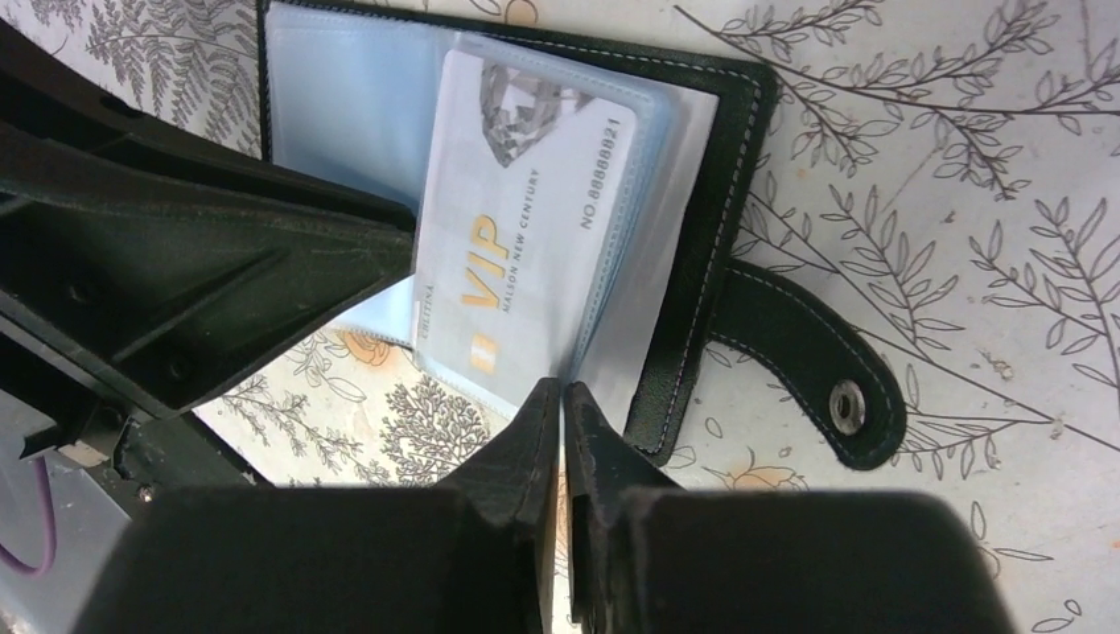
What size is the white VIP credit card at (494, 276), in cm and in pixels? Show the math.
True span ≈ 8.7 cm
Opposite edges: (466, 390), (544, 79)
Apparent span = √((544 - 466)² + (390 - 79)²) = 321 px
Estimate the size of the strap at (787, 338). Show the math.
True span ≈ 5.0 cm
Opposite edges: (725, 280), (898, 443)
Apparent span = √((898 - 725)² + (443 - 280)²) = 238 px
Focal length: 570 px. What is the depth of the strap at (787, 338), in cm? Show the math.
Distance = focal length × true span / apparent span = 570 × 5.0 / 238 = 12.0 cm
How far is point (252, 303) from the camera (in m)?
0.152
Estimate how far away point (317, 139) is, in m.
0.179
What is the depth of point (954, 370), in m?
0.120
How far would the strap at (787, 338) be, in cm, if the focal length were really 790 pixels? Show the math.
Distance = focal length × true span / apparent span = 790 × 5.0 / 238 = 16.6 cm
